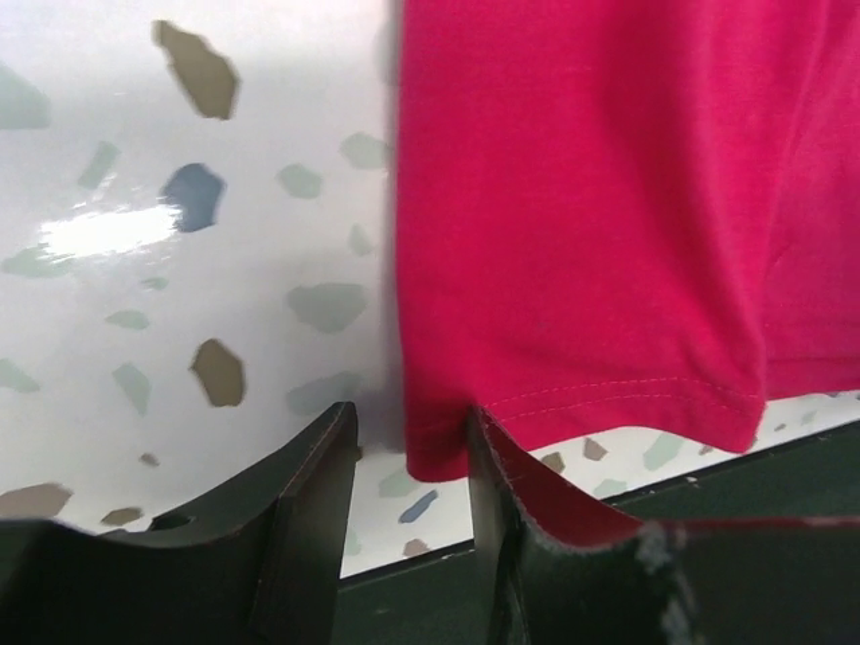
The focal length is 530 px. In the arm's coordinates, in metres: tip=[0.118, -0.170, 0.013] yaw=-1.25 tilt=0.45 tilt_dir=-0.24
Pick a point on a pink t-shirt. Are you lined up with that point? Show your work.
Pink t-shirt: at (628, 175)
Spot straight below the gripper: (408, 409)
Error right in the image ~ 0.060 m
Error up in the image ~ 0.063 m
Image right, in the arm's axes = (cos(yaw), sin(yaw)) = (cos(-1.25), sin(-1.25)) = (0.315, -0.949)
Image up, in the arm's axes = (-sin(yaw), cos(yaw)) = (0.949, 0.315)
Move = error right * image right + error up * image up = 0.060 * (0.315, -0.949) + 0.063 * (0.949, 0.315) = (0.079, -0.037) m
New position = tip + move = (0.118, -0.170) + (0.079, -0.037) = (0.197, -0.207) m
Length of the move = sqrt(0.079**2 + (-0.037)**2) = 0.087 m
Lined up (within 0.02 m)? 0.087 >= 0.02, so no
